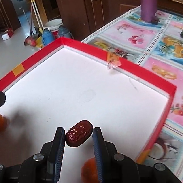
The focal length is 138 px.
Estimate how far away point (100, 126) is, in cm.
18.1
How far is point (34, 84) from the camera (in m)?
0.251
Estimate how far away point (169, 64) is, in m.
0.239
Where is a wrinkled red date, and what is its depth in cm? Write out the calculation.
Location: (79, 136)
Opposite edges: (66, 143), (91, 124)
Apparent size = sqrt((91 - 66)**2 + (143 - 124)**2) = 31 px
Physical size ~ 2.8 cm
Depth = focal length * physical size / apparent size = 138 * 2.8 / 31 = 12.5 cm
